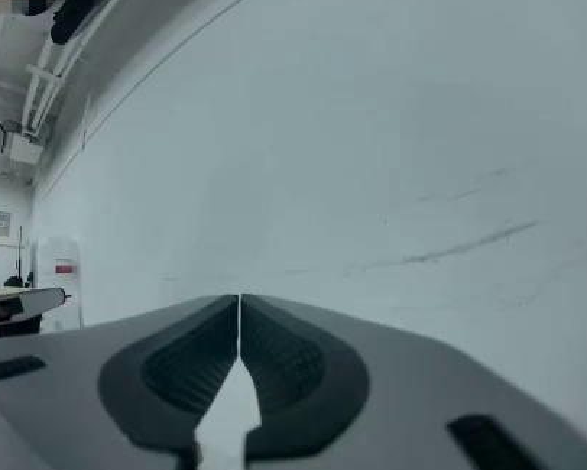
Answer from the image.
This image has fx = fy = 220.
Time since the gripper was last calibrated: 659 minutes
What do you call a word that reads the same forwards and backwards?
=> A word that reads the same in both directions is called a palindrome.
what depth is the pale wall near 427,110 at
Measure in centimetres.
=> 38.0 centimeters
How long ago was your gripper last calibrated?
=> 659 minutes ago
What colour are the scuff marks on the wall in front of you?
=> The scuff marks are dark grey.
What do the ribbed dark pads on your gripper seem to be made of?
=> They look like they are made of a rubbery or soft plastic material.
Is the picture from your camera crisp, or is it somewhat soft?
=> The picture is somewhat soft and blurry, with little fine detail.
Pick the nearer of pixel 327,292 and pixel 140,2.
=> pixel 327,292
